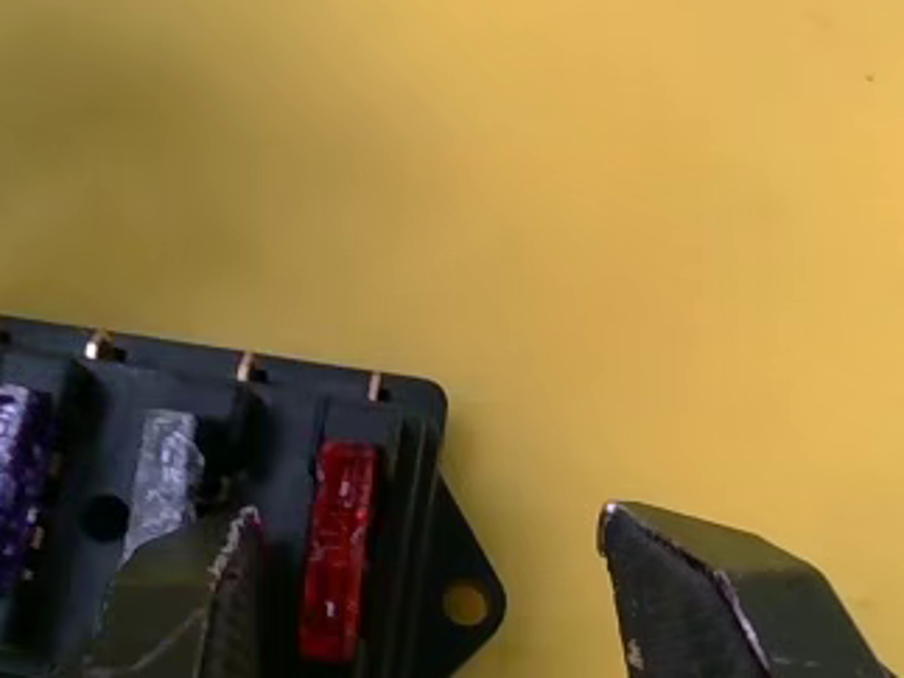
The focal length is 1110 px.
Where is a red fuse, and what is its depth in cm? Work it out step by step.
Pixel: (348, 460)
Edges: (324, 662), (350, 442)
Apparent span = sqrt((350 - 324)^2 + (662 - 442)^2) = 222 px
Physical span: about 2.3 cm
Depth = focal length * physical span / apparent span = 1110 * 2.3 / 222 = 11.5 cm
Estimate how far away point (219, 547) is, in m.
0.09
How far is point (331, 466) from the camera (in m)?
0.12
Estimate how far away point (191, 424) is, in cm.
11.9
